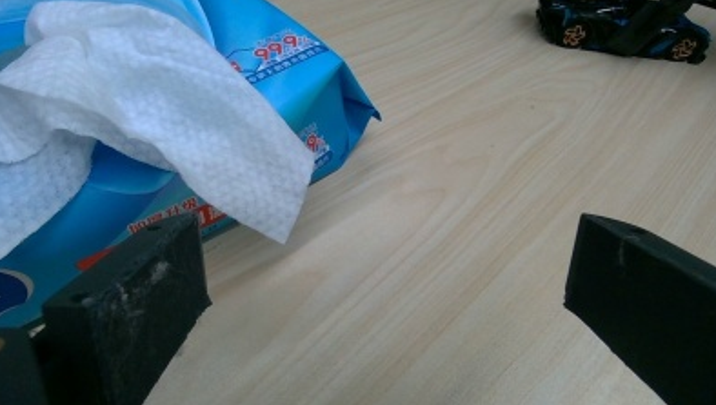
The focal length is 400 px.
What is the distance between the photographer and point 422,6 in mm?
370

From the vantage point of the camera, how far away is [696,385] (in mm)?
65

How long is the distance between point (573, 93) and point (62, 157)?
30.4 cm

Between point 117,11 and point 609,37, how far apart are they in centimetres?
35.2

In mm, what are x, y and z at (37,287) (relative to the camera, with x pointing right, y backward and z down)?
(-105, -126, 28)

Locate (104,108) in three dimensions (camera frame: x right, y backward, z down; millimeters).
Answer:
(-75, -114, -28)

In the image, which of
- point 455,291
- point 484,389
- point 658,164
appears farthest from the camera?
point 658,164

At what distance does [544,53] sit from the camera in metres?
0.324

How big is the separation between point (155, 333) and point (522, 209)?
0.181 metres

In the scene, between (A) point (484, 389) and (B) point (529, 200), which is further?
(B) point (529, 200)

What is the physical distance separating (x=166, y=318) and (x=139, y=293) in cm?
1.0

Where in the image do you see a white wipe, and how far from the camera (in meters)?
(148, 111), 0.130 meters

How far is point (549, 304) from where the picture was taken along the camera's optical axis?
167 millimetres

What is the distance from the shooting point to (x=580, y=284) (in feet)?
0.297

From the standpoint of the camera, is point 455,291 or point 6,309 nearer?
point 6,309

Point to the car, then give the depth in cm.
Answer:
(620, 26), 31.7 cm

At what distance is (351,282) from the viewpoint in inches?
6.52

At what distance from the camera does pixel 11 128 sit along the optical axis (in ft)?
0.389

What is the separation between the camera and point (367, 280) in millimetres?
167
